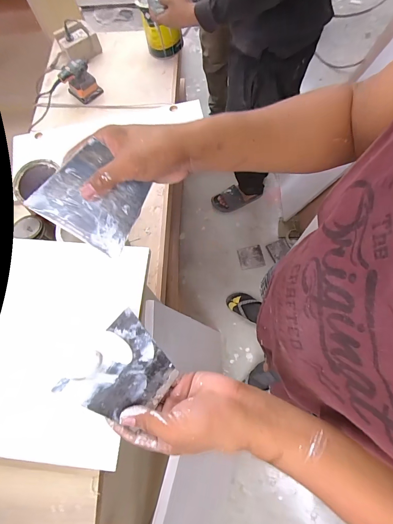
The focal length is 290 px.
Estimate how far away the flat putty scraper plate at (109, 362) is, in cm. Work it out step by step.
Edges: (58, 397), (140, 320)
Real size: about 12.3 cm
Size in pixels = sqrt((140 - 58)^2 + (397 - 320)^2) = 112 px
Distance from the camera = focal length * real size / size in pixels = 290 * 12.3 / 112 = 31.8 cm
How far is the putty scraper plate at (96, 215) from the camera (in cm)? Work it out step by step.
Edges: (28, 197), (121, 253)
Real size: about 11.7 cm
Size in pixels = sqrt((121 - 28)^2 + (253 - 197)^2) = 109 px
Distance from the camera = focal length * real size / size in pixels = 290 * 11.7 / 109 = 31.1 cm
